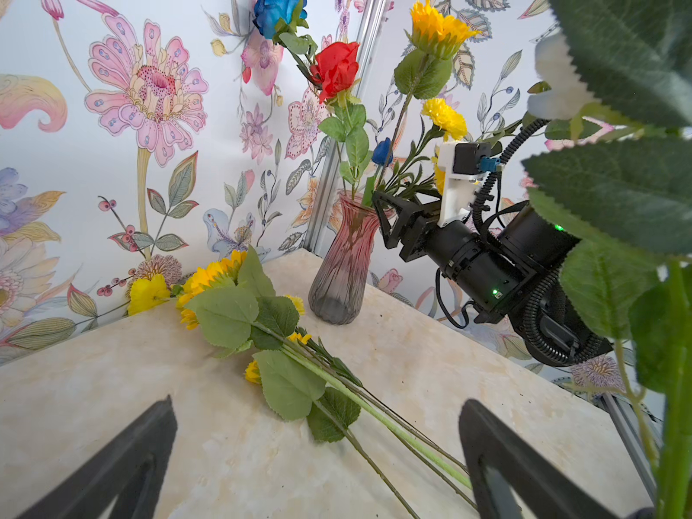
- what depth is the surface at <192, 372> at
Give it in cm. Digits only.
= 35.4
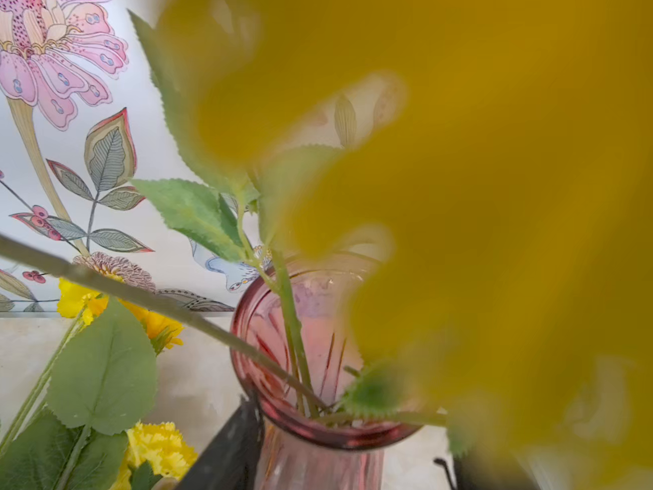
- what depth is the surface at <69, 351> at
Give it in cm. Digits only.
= 26.9
